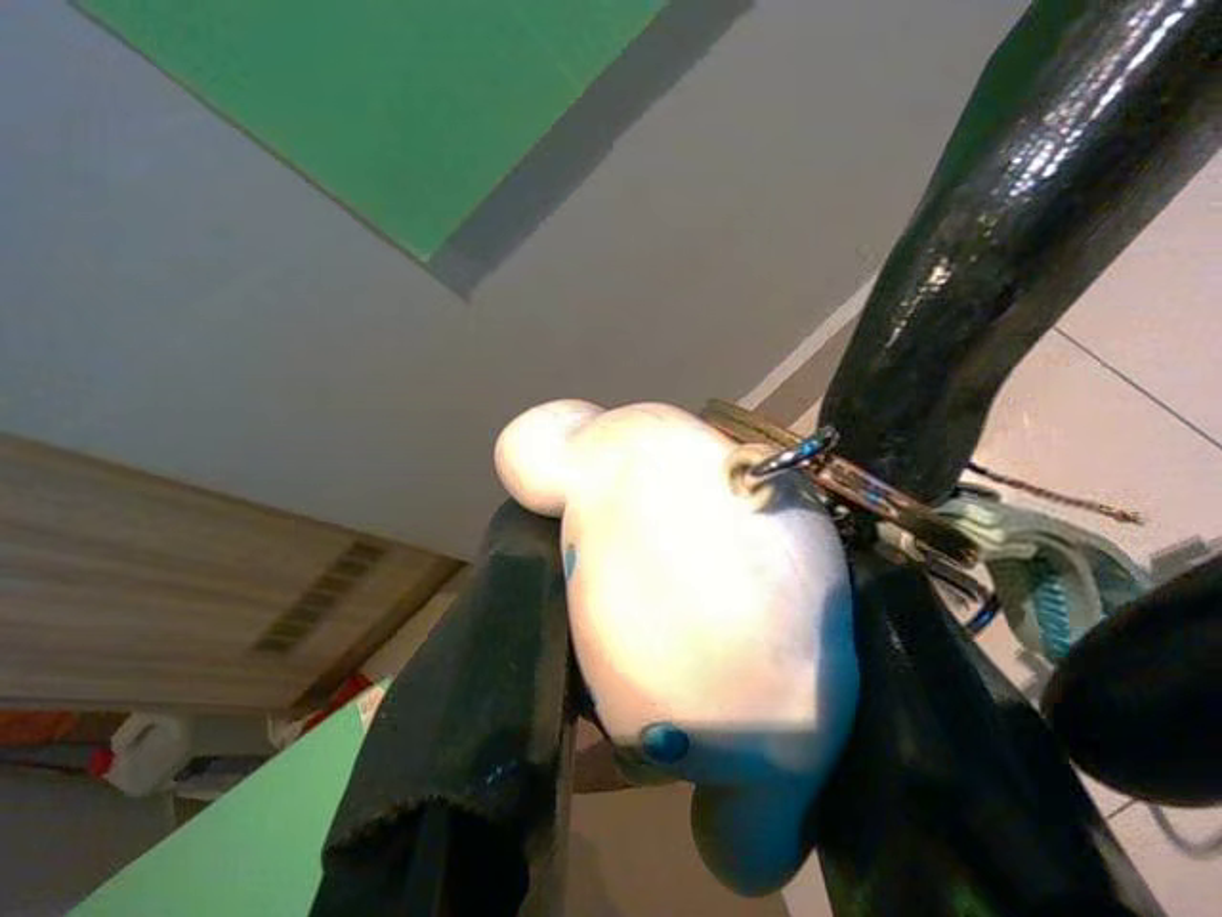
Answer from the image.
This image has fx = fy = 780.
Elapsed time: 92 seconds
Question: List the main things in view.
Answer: A white figure charm on a metal ring, black gripper fingers, green panels, a wood-grain surface and a tiled floor are in view.

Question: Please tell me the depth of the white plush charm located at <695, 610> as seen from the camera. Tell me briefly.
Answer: Approximately 63 mm.

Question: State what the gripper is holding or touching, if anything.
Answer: A white keychain charm

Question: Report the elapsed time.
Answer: 92 seconds

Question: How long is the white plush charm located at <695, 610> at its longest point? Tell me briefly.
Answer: It measures roughly 42 mm.

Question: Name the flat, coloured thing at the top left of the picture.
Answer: A green panel

